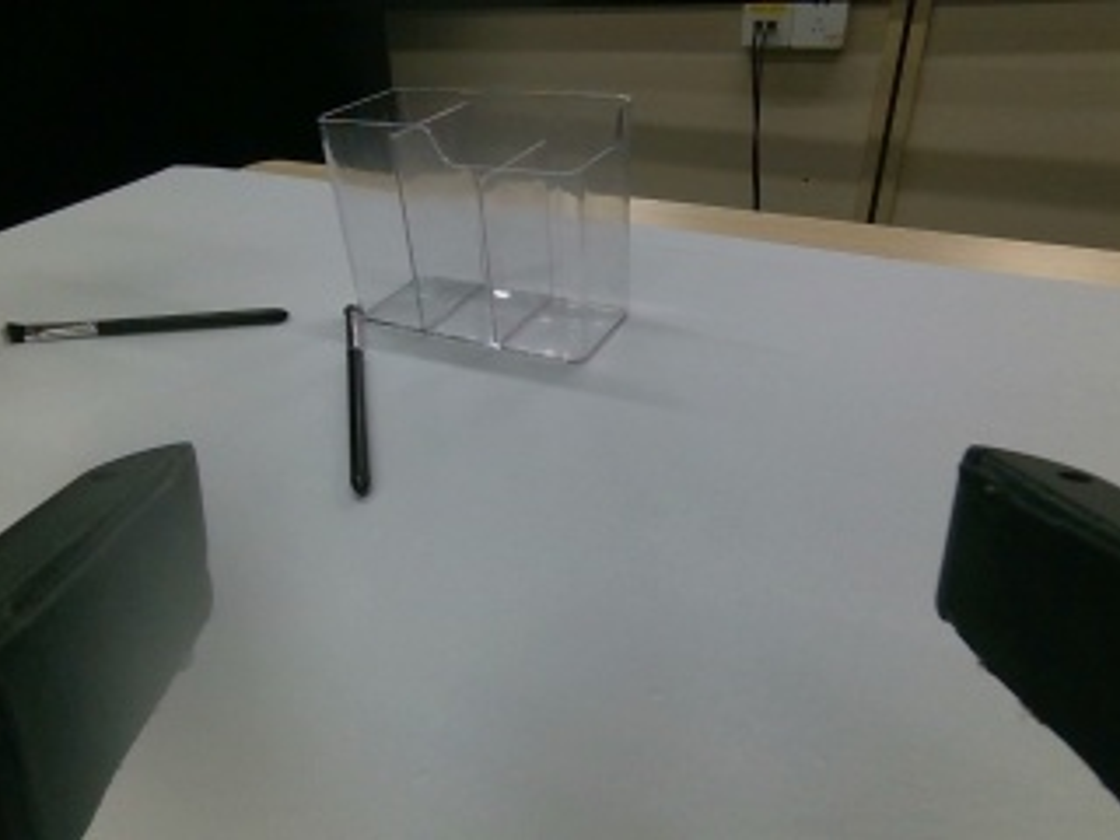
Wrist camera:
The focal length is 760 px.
Question: Not the length, the width: how wide is the organiser? Tell me briefly.
Answer: Probably around 0.130 m.

Question: What's the depth of the organiser in this frame? Tell me briefly.
Answer: 0.304 m, roughly.

